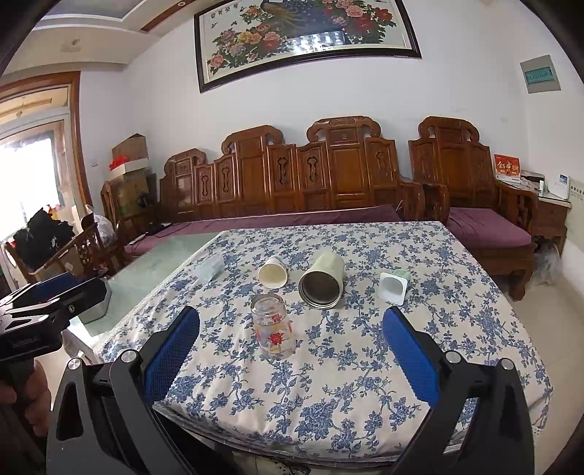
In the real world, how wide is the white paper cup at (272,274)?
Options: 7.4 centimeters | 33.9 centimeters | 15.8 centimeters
7.4 centimeters
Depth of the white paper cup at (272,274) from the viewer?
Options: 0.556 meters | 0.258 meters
0.556 meters
